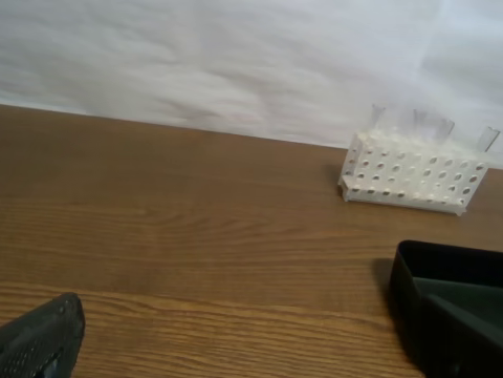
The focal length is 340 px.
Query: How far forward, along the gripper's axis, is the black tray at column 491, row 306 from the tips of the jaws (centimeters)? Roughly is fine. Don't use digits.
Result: Twenty centimetres
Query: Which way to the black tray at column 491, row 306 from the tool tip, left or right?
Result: Right
